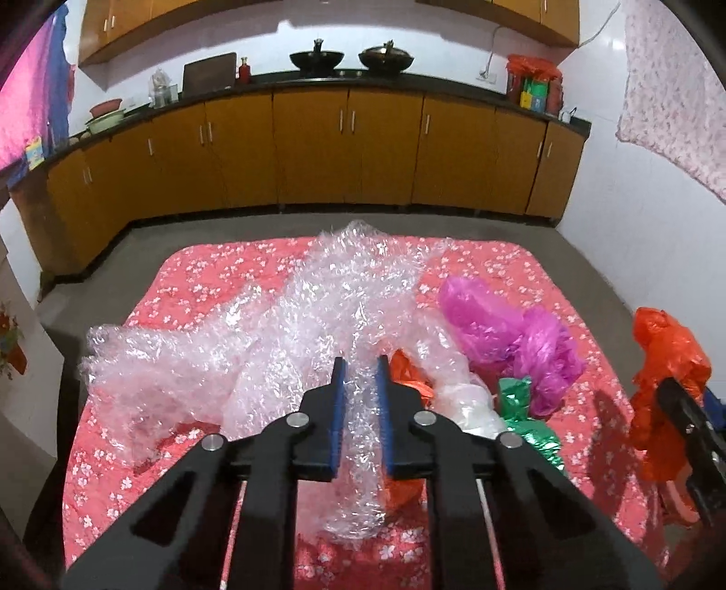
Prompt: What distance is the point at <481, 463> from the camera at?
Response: 0.06 m

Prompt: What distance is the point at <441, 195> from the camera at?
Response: 1.50 m

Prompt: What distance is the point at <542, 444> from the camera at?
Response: 0.13 m

